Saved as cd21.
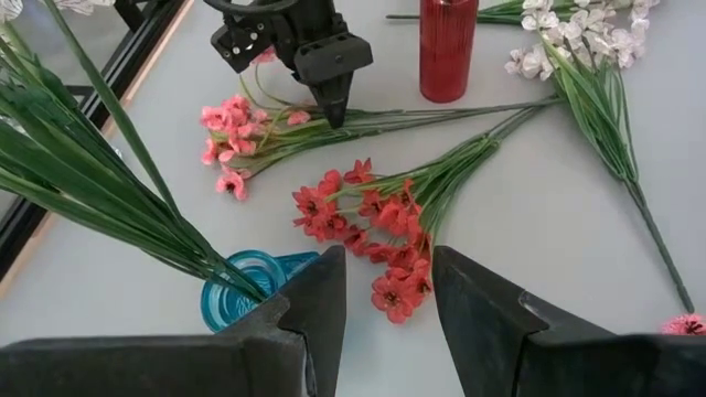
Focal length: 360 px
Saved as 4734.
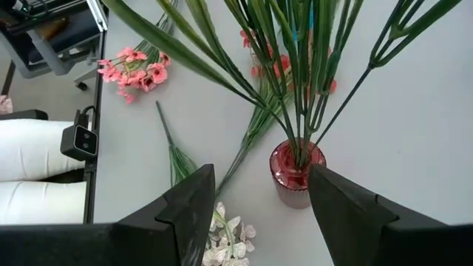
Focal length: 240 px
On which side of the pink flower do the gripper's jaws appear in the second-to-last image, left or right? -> left
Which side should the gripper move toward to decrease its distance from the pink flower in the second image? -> left
